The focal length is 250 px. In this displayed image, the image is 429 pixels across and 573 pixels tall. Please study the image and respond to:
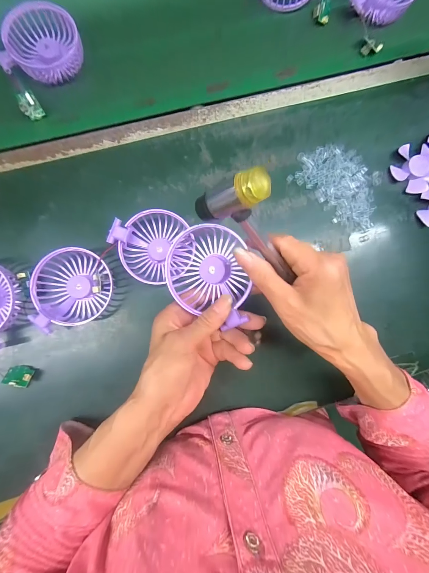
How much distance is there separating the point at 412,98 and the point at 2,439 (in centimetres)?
72.6

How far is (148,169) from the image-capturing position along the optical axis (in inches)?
13.08

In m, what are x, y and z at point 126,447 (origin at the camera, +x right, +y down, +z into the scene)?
(-0.077, 0.142, 0.220)

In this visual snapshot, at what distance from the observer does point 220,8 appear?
367 millimetres

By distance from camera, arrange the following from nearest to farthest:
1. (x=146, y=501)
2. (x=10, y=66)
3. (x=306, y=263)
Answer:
(x=306, y=263) → (x=146, y=501) → (x=10, y=66)

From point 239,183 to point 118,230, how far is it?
0.580ft

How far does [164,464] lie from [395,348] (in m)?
0.331

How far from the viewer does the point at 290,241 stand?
0.678 feet

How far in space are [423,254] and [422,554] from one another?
0.347 meters

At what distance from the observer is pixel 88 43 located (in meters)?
0.350

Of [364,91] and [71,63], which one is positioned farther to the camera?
[364,91]

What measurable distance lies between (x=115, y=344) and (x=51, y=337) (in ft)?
0.253

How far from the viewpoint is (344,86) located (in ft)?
1.200

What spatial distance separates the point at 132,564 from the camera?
0.177 meters

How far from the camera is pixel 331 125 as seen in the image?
0.360 meters

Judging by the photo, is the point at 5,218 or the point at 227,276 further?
the point at 5,218

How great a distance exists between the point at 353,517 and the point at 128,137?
0.458 metres

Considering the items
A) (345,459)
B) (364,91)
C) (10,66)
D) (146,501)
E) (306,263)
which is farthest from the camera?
(364,91)

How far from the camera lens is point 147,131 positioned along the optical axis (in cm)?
33.8

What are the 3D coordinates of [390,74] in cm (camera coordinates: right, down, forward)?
(26.2, -31.5, 37.1)

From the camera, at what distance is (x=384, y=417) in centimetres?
23.5

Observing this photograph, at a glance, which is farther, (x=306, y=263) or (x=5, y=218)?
(x=5, y=218)

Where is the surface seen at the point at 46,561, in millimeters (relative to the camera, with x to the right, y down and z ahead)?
(-145, 237, 215)
